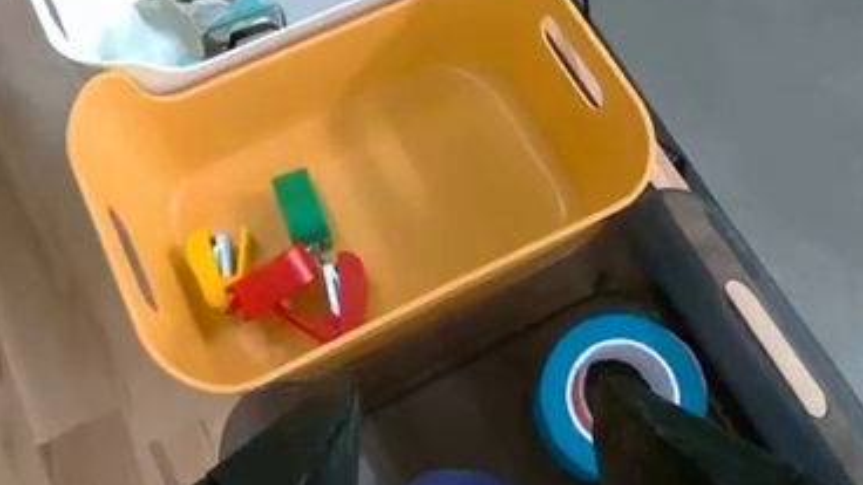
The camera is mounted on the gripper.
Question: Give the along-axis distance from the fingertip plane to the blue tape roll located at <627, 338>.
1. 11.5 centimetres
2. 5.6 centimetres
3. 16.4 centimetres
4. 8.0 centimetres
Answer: 3

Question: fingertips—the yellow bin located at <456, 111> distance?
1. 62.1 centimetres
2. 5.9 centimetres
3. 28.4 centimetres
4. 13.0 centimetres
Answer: 3

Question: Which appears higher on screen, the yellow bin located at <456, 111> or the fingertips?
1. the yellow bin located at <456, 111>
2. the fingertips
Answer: 1

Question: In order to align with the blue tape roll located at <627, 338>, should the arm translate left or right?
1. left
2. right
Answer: 2

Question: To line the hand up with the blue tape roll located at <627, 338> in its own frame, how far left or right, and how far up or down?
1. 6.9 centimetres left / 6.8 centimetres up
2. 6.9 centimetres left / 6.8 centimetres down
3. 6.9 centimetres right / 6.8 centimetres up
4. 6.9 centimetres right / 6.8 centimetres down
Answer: 4

